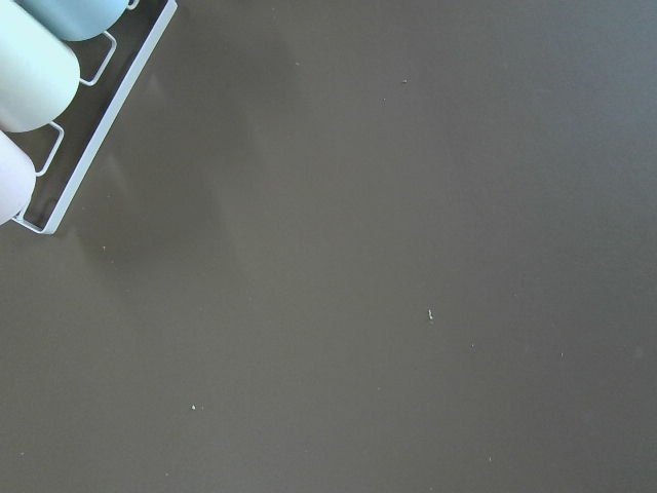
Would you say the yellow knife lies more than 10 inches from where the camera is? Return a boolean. no yellow knife visible
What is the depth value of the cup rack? 15.8 inches
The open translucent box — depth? not in frame
